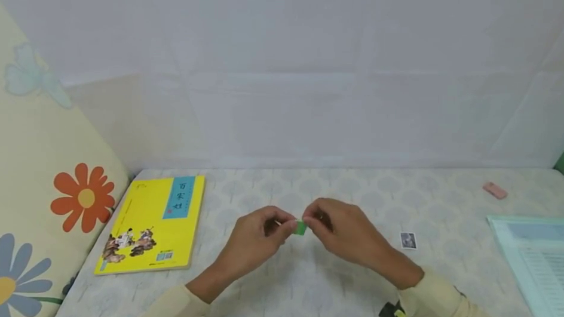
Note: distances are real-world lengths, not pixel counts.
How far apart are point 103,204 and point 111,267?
16.1cm

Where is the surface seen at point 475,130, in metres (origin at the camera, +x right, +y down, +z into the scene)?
(0.408, -0.064, 0.596)

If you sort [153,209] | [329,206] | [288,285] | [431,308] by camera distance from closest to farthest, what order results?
[431,308], [329,206], [288,285], [153,209]

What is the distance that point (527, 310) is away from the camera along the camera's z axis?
1.405ft

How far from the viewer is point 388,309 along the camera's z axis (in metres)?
0.395

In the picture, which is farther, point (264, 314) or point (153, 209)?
point (153, 209)

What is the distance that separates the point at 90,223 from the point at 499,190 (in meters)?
0.852

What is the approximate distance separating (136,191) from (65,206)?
14.2 cm

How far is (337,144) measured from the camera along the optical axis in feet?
2.156

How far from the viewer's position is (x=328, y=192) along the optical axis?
0.646m

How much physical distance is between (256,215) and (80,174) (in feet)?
1.202

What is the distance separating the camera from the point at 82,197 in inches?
22.19

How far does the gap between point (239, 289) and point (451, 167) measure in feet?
1.813

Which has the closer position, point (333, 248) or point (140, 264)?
point (333, 248)

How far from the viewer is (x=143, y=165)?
2.315 feet

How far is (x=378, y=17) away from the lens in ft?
1.562

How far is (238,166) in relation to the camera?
0.706 metres

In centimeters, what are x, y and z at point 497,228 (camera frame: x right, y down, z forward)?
(42.3, 15.1, 54.0)

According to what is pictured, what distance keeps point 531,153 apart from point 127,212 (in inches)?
34.85

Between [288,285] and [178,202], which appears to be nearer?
[288,285]

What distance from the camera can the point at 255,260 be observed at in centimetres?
38.6

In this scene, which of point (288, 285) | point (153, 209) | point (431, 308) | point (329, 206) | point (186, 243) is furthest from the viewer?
point (153, 209)

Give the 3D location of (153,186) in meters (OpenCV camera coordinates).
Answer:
(-0.285, 0.070, 0.663)
